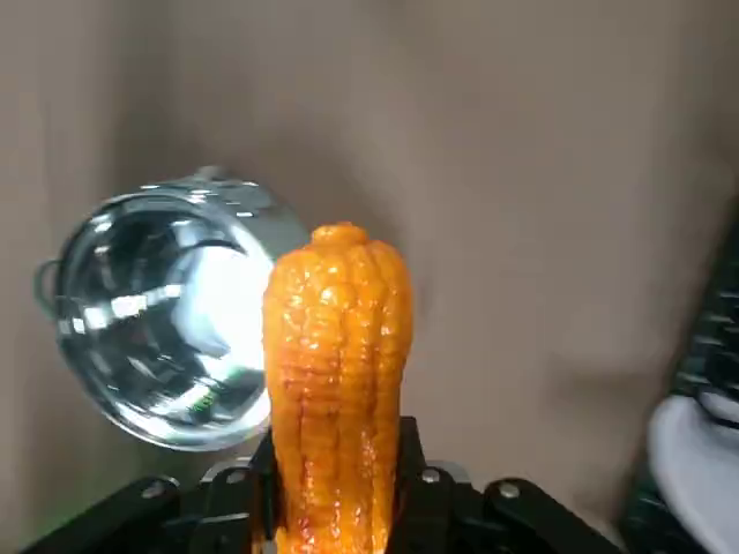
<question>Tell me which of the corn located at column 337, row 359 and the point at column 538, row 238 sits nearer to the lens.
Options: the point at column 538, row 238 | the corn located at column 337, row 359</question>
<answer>the corn located at column 337, row 359</answer>
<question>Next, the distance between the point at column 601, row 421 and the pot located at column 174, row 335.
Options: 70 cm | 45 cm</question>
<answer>45 cm</answer>
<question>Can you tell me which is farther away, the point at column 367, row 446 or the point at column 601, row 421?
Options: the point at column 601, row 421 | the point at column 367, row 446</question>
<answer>the point at column 601, row 421</answer>
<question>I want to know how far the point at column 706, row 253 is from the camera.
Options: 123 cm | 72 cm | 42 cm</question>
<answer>42 cm</answer>
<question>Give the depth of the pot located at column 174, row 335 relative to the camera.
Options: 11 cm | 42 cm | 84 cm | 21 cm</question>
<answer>42 cm</answer>
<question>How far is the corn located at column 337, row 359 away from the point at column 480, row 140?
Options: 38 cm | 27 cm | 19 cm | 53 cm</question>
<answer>38 cm</answer>
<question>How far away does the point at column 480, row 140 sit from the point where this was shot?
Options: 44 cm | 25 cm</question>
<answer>44 cm</answer>
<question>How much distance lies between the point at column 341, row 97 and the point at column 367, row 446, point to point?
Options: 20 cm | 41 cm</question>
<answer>41 cm</answer>
